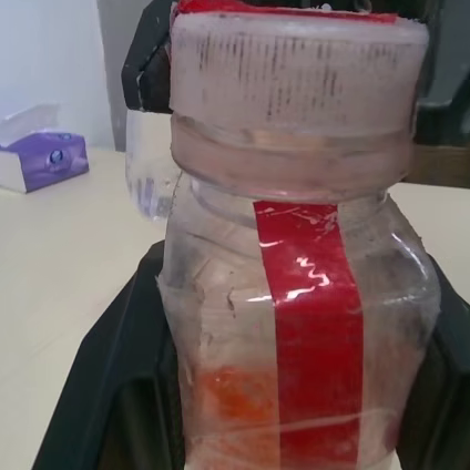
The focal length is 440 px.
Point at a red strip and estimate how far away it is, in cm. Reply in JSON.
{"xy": [312, 284], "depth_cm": 5.7}
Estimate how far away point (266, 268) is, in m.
0.059
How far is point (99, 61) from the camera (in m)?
0.838
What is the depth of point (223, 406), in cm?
6.3
